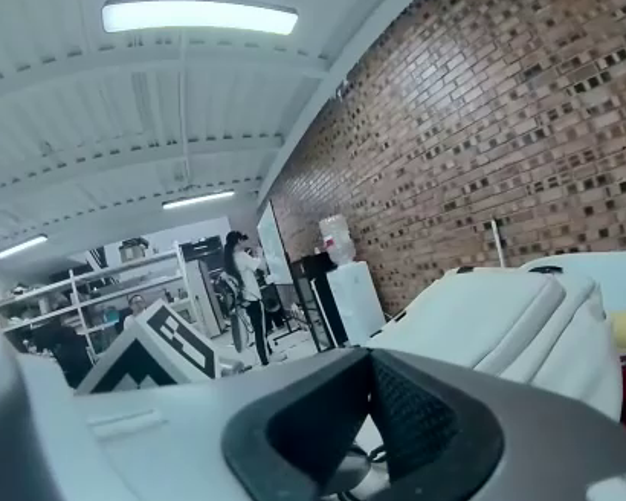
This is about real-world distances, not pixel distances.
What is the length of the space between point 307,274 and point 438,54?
7.343 ft

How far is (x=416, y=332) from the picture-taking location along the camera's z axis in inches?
12.31

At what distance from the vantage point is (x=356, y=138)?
1.824 m

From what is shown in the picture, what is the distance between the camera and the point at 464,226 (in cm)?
117.6

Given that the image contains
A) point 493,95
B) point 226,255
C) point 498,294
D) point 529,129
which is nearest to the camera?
point 498,294

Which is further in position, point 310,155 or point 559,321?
point 310,155

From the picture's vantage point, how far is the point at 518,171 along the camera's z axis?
2.662 feet

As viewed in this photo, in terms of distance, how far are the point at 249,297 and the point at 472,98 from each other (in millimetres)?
2560

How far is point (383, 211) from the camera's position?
1778mm

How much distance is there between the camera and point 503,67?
27.30 inches

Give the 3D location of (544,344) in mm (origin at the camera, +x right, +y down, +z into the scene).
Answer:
(185, 84, 123)

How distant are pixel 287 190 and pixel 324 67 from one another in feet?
5.995

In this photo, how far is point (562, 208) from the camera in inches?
26.00

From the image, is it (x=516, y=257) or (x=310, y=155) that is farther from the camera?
(x=310, y=155)

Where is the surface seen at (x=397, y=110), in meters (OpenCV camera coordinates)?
(0.554, -0.987, 1.373)

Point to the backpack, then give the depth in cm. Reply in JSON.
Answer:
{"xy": [519, 312], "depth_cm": 16.7}

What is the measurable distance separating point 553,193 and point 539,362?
114.3cm

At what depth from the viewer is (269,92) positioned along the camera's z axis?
232.7cm
